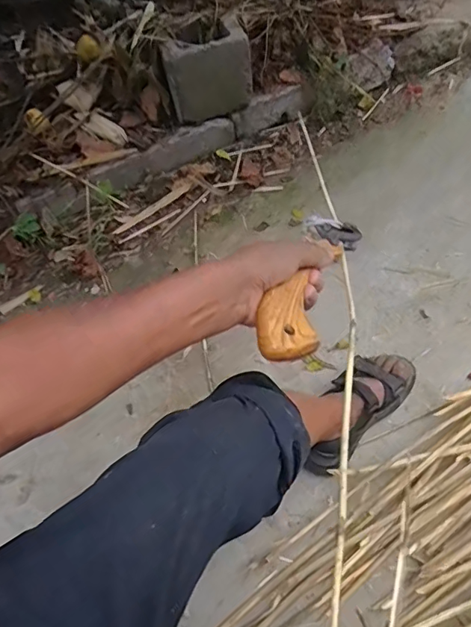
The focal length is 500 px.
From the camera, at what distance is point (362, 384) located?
84.6 cm

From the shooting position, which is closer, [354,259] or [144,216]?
[354,259]

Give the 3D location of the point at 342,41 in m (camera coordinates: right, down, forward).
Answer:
(0.316, -0.803, 1.468)

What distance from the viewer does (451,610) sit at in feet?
2.318

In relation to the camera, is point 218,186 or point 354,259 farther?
point 218,186

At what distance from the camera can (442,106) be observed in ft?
4.899

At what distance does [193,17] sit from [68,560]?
137.2 centimetres

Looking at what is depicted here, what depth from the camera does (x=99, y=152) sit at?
4.434 feet

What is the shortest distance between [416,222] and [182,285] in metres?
0.977

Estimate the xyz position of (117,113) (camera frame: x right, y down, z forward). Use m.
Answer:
(-0.331, -0.564, 1.402)

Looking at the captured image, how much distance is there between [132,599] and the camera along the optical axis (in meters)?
0.407

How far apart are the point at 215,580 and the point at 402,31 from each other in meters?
1.549

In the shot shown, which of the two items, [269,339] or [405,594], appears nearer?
[269,339]

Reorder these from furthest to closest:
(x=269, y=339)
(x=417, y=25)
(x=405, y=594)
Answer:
(x=417, y=25) > (x=405, y=594) > (x=269, y=339)

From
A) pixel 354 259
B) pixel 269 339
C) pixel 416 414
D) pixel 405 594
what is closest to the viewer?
pixel 269 339

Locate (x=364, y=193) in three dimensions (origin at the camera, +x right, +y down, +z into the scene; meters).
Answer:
(0.335, -0.312, 1.295)

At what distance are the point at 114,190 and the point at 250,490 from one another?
3.409ft

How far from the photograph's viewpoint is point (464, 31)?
5.057 ft

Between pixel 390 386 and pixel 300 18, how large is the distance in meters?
1.135

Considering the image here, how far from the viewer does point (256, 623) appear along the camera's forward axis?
73.5 centimetres

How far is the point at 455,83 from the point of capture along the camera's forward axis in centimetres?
157.5

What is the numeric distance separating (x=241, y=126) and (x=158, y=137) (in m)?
0.246

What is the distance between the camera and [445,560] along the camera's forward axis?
2.404 ft
